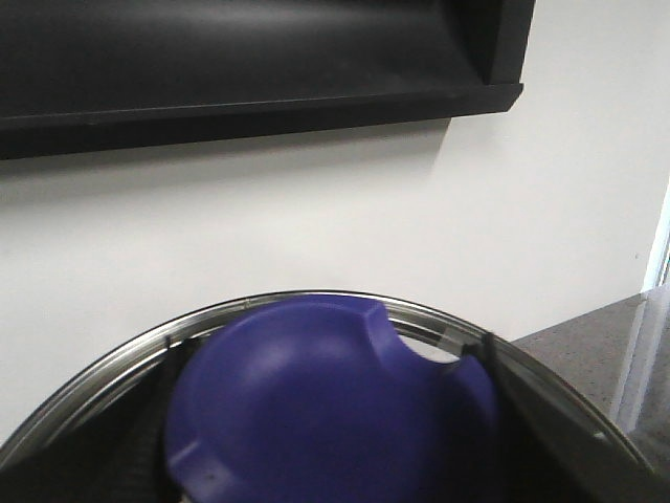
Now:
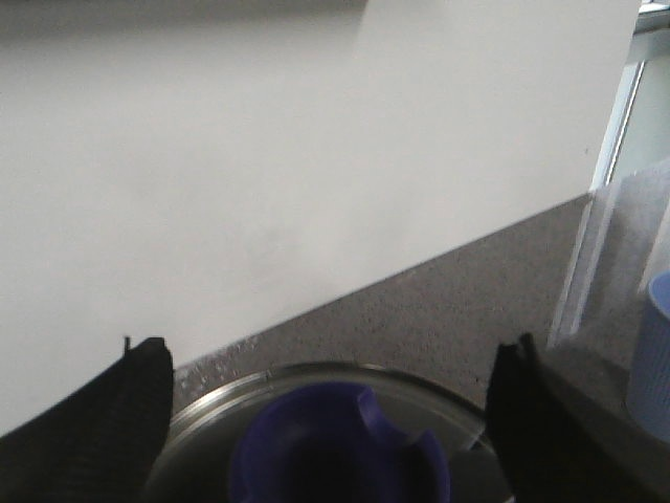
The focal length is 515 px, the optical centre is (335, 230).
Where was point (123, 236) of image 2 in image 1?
hidden
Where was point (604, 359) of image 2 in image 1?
[659, 456]
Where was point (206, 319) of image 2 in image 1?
hidden
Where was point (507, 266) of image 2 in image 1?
[563, 361]
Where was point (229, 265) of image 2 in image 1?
hidden
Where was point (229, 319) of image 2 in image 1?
hidden
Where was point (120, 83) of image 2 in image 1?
[254, 205]
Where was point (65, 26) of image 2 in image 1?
[222, 166]
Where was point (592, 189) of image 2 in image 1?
[644, 290]
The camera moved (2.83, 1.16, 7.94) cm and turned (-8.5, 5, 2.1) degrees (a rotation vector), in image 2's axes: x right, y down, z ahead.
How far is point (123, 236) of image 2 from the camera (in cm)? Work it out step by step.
Same point in image 1: hidden, so can't triangulate
Depth by eye ≈ 35.5 cm
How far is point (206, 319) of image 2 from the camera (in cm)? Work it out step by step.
Same point in image 1: hidden, so can't triangulate
Depth by eye ≈ 42.8 cm
